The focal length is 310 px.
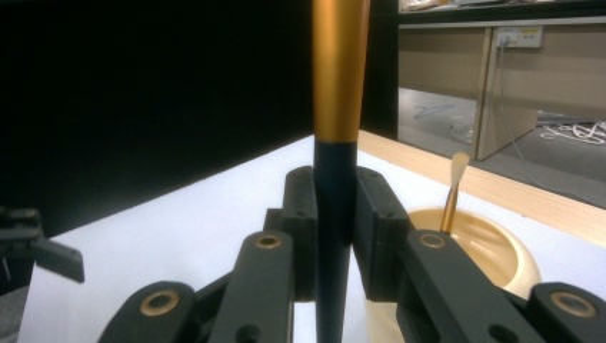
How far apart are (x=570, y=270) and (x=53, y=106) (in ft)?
2.450

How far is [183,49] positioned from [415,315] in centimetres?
66.1

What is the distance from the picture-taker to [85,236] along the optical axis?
0.435 meters

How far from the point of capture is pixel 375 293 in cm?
7.8

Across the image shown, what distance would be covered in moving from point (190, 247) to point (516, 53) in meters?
1.581

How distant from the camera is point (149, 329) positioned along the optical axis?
50 mm

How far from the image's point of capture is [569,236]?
31.0cm

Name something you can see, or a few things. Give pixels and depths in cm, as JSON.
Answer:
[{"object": "holder", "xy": [492, 260], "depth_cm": 21.3}, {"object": "small brush", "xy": [452, 193], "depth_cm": 21.3}, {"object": "larger brush", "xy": [339, 107], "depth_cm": 7.2}]

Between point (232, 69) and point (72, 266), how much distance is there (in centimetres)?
54.2

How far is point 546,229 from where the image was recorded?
322 millimetres

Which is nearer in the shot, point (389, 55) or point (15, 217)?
point (15, 217)

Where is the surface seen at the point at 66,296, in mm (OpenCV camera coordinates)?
(-260, 137, 339)

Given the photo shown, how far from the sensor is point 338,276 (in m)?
0.098

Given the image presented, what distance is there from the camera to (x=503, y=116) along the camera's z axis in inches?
62.92

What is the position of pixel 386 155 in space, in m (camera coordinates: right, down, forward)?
(0.151, -0.032, 0.553)

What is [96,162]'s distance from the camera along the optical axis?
0.588m

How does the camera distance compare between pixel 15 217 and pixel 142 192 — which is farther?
pixel 142 192

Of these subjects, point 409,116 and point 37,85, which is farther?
point 409,116
